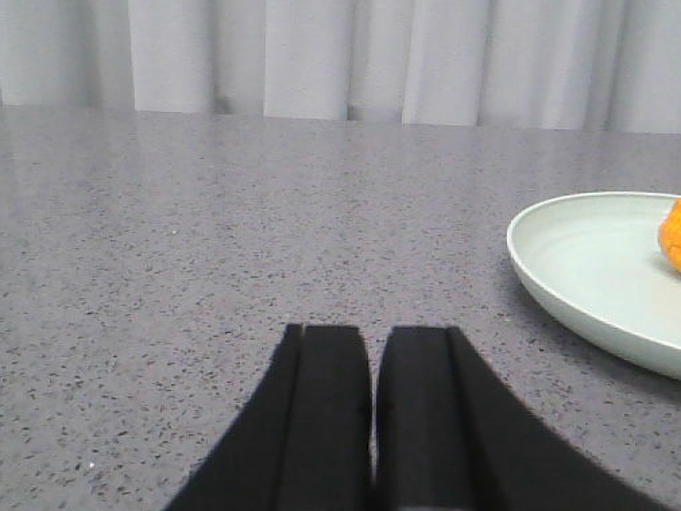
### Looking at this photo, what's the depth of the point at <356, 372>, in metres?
0.100

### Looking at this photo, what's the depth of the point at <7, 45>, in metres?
0.689

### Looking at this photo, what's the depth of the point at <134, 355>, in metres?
0.291

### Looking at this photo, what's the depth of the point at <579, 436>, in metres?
0.245

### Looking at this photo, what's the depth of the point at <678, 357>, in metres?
0.254

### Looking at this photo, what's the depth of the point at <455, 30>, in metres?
0.657

